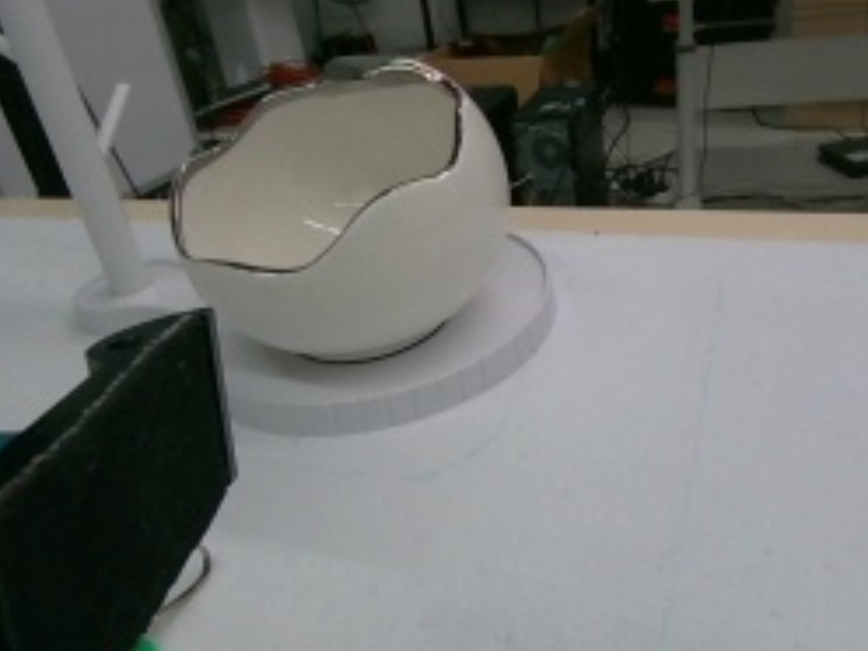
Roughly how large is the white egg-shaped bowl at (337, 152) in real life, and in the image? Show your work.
Physical size ≈ 12.2 cm
Opposite edges: (188, 263), (505, 176)
Apparent size = √((505 - 188)² + (263 - 176)²) = 329 px
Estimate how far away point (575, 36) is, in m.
2.686
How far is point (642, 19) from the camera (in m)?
2.743
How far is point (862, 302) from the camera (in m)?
0.328
